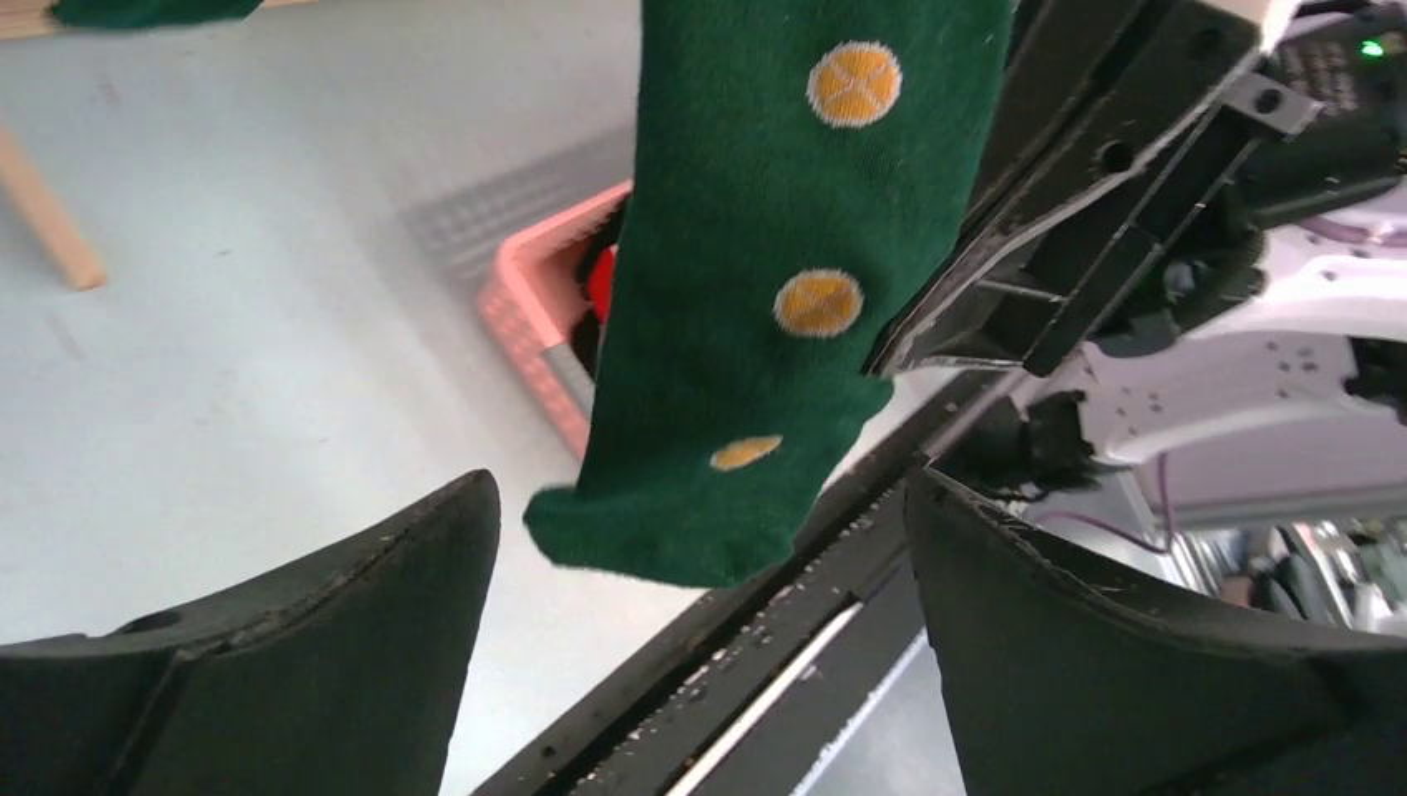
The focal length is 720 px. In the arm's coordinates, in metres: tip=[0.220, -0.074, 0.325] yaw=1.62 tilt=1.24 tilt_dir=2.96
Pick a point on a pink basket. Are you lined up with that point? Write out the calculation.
Pink basket: pixel (530, 297)
Going straight down, the gripper lands at: (630, 504)
Error right in the image ≈ 0.040 m, after correcting for the viewing angle (in raw pixels, the point is left of the landing spot)
Error up in the image ≈ 0.148 m
Image right, in the arm's axes = (cos(yaw), sin(yaw)) = (cos(1.62), sin(1.62)) = (-0.049, 0.999)
Image up, in the arm's axes = (-sin(yaw), cos(yaw)) = (-0.999, -0.049)
Move = error right × image right + error up × image up = 0.040 × (-0.049, 0.999) + 0.148 × (-0.999, -0.049) = (-0.150, 0.033) m
New position = tip + move = (0.220, -0.074) + (-0.150, 0.033) = (0.070, -0.041) m
Length of the move = √((-0.150)² + 0.033²) = 0.154 m
Lined up (within 0.02 m)? 0.154 ≥ 0.02, so no
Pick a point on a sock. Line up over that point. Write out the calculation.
Sock: pixel (818, 100)
Going straight down, the gripper lands at: (630, 504)
Error right in the image ≈ -0.002 m
Error up in the image ≈ 0.066 m
Image right, in the arm's axes = (cos(yaw), sin(yaw)) = (cos(1.62), sin(1.62)) = (-0.049, 0.999)
Image up, in the arm's axes = (-sin(yaw), cos(yaw)) = (-0.999, -0.049)
Move = error right × image right + error up × image up = -0.002 × (-0.049, 0.999) + 0.066 × (-0.999, -0.049) = (-0.066, -0.005) m
New position = tip + move = (0.220, -0.074) + (-0.066, -0.005) = (0.154, -0.079) m
Length of the move = √((-0.066)² + (-0.005)²) = 0.066 m
Already lined up (within 0.02 m)? 0.066 ≥ 0.02, so no
